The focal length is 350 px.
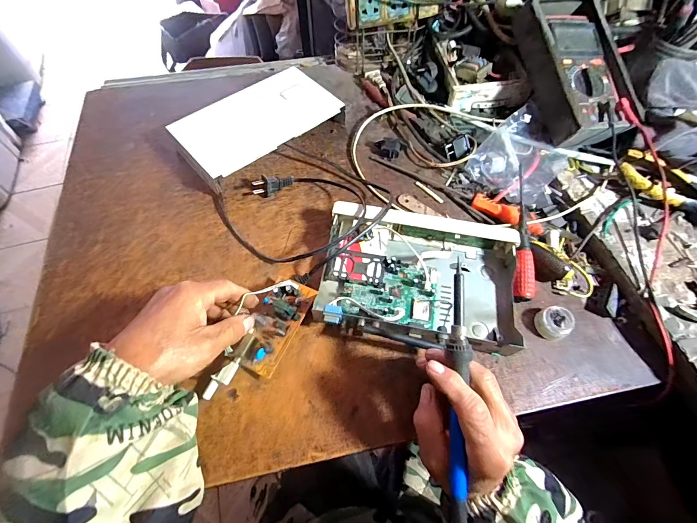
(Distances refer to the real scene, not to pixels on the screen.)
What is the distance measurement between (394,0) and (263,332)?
1.620 ft

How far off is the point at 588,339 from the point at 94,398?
471 millimetres

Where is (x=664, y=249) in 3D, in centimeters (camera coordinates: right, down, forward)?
(37.9, -1.4, 41.8)

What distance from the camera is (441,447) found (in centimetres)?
28.2

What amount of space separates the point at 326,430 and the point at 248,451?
0.074m

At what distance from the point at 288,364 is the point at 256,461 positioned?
90 millimetres

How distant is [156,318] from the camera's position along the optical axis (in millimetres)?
287

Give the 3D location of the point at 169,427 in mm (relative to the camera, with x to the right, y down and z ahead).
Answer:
(-148, 138, 288)

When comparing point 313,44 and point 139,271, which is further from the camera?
point 313,44

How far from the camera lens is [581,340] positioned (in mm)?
389

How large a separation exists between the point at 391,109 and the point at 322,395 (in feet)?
1.419

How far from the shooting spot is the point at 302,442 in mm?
329

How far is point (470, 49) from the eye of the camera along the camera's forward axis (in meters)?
0.561

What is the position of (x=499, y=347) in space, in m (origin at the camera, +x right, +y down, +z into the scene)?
(0.153, 0.087, 0.353)

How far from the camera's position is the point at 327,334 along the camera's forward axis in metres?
0.382

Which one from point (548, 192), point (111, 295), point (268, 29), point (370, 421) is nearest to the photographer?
point (370, 421)

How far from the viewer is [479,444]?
258 mm

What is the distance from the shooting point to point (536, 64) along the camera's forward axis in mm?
495

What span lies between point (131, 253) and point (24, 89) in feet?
6.753

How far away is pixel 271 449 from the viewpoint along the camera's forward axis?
1.071 feet

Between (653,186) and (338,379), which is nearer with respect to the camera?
(338,379)

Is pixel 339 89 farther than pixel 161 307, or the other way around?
pixel 339 89

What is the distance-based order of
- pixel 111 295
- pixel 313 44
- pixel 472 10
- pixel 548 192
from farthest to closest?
pixel 313 44 > pixel 472 10 > pixel 548 192 > pixel 111 295
